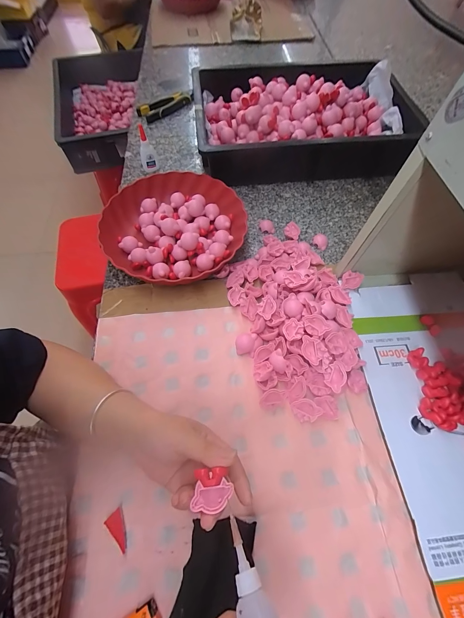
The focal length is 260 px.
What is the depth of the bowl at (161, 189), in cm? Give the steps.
Opposite edges: (98, 228), (246, 228)
True span: about 26.2 cm
Span in pixels = 246 - 98 = 148 px
Distance = focal length * true span / span in pixels = 260 * 26.2 / 148 = 46.0 cm
